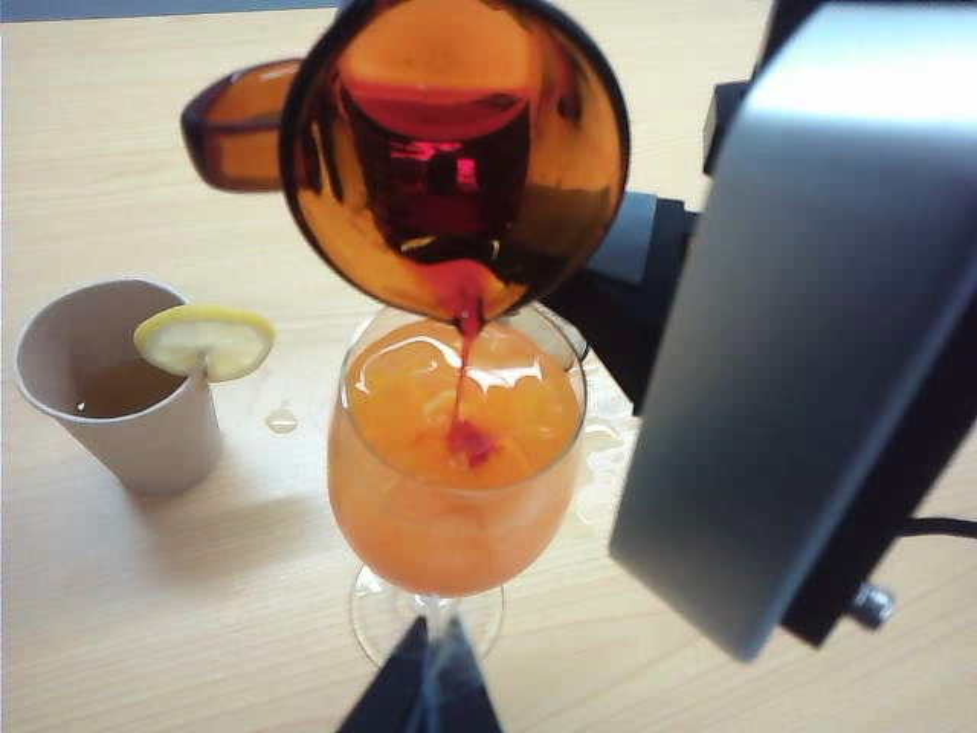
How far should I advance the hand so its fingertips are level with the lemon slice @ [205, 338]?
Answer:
0.192 m
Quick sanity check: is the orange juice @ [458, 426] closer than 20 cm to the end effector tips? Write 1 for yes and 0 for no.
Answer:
1
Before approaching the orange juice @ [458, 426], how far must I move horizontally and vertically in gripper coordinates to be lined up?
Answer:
0.003 m to the left, then 0.022 m down
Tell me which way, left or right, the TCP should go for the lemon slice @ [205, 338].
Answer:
left
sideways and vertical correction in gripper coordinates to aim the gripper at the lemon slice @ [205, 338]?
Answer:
0.115 m to the left, then 0.049 m down
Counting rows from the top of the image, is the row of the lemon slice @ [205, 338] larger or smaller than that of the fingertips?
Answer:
smaller
